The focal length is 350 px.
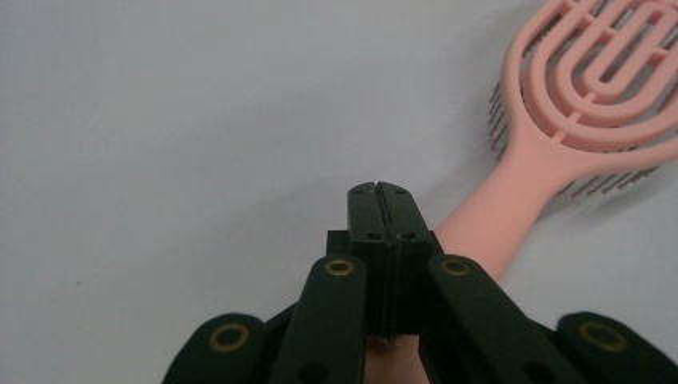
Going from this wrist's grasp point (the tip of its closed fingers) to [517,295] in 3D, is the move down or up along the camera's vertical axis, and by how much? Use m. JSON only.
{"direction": "down", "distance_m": 0.030}

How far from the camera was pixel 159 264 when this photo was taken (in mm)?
130

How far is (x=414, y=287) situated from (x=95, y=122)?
162mm

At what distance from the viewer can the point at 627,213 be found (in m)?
0.138

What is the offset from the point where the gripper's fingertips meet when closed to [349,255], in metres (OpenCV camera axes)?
(-0.007, 0.007, -0.032)

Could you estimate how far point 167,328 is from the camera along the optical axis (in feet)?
0.392

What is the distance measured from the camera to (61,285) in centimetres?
12.7

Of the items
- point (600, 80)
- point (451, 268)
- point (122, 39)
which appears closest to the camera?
point (451, 268)

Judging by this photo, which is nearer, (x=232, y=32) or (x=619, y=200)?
(x=619, y=200)

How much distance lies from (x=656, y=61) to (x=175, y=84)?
194 mm

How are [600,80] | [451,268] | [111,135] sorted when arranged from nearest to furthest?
[451,268], [600,80], [111,135]

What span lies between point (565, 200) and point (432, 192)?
0.177 feet

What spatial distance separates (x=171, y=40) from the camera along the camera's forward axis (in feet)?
0.598

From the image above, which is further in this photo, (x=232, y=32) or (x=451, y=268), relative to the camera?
(x=232, y=32)

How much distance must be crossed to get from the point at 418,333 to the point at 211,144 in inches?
4.66

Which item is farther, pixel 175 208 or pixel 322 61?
pixel 322 61

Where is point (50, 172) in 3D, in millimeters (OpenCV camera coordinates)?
(-124, -9, 148)

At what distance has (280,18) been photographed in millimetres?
189

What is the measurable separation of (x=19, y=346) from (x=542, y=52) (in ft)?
0.699

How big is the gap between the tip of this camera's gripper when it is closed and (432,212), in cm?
3.8

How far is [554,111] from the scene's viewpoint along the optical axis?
12.4 centimetres

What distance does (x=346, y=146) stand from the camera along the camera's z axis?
153 millimetres

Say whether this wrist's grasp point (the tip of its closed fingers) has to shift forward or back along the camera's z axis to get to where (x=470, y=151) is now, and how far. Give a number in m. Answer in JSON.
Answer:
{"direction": "forward", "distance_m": 0.038}

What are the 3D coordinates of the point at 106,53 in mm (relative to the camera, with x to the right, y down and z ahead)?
(-121, -72, 178)

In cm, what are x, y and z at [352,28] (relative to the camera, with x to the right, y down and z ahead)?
(0.7, -8.8, 18.5)

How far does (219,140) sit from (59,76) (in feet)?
0.309

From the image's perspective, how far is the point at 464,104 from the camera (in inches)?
6.39
